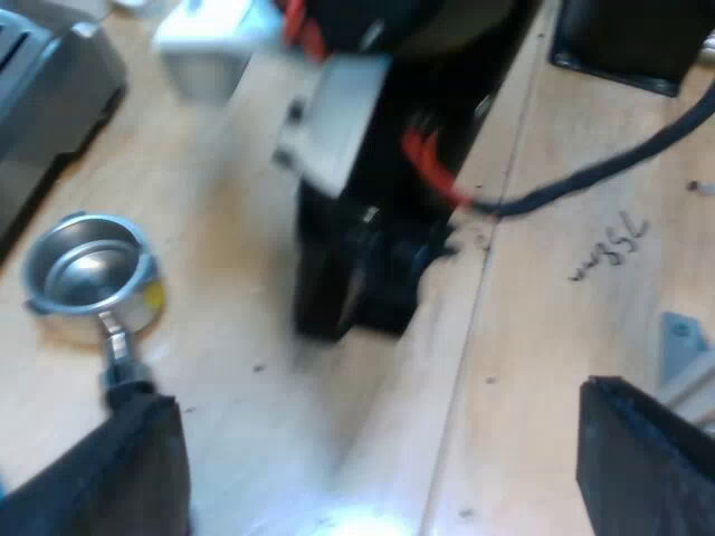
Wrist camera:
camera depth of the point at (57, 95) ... 37 centimeters
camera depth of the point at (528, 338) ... 37 centimeters
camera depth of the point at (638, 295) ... 39 centimeters
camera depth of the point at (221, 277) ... 37 centimeters
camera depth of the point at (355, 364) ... 35 centimeters
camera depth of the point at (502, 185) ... 42 centimeters
